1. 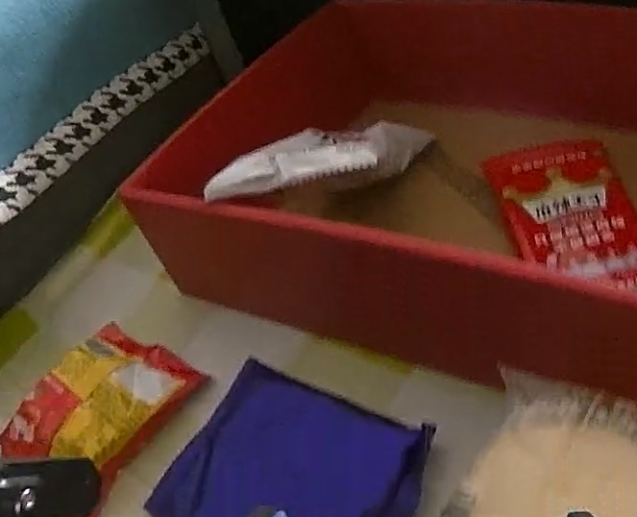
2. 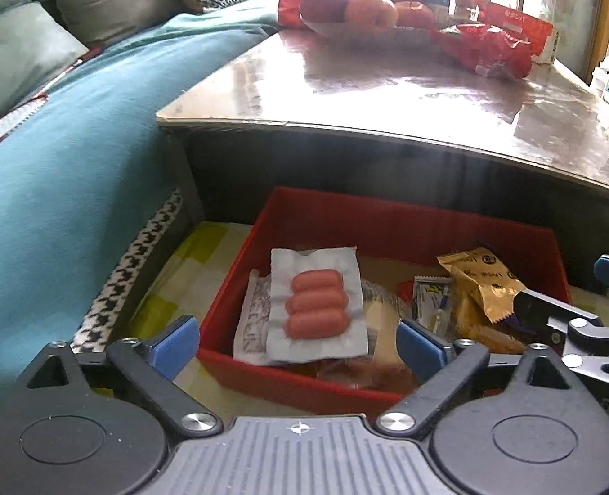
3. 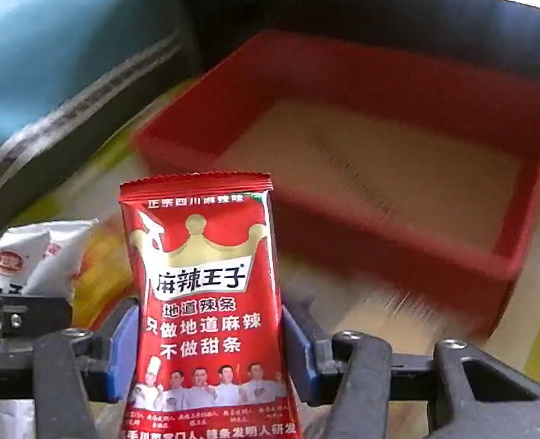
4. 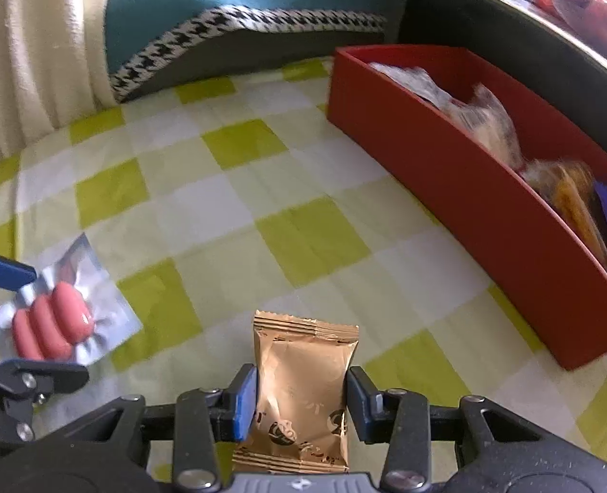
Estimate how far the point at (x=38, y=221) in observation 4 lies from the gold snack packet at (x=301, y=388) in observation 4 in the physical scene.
Around 24.6 cm, point to point.

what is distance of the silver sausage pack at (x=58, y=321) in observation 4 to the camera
14.8 cm from the camera.

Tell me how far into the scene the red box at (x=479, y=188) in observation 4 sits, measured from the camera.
Looks like 20.9 cm.

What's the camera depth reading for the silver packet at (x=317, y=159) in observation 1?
Around 28.0 cm.

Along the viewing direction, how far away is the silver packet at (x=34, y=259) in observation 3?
Around 19.0 cm.

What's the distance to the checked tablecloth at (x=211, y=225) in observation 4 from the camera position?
Roughly 23.5 cm.

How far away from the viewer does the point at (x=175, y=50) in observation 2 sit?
About 47.8 cm.

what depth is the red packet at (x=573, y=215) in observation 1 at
Looks like 30.2 cm.

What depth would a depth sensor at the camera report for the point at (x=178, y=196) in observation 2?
It's roughly 35.7 cm from the lens.

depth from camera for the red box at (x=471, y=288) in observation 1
I'd estimate 22.4 cm.

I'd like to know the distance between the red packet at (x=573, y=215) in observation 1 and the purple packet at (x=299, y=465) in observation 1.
~15.9 cm

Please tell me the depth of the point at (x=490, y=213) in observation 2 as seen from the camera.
Approximately 28.2 cm.

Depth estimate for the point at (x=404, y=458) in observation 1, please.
Looks like 25.0 cm.

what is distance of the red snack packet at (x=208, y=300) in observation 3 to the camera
Estimated at 13.9 cm.

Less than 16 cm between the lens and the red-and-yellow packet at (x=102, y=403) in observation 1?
No

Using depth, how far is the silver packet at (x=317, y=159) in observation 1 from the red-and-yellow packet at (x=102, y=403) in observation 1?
Looks like 14.4 cm.

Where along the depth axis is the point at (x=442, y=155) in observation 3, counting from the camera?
Its depth is about 36.6 cm.

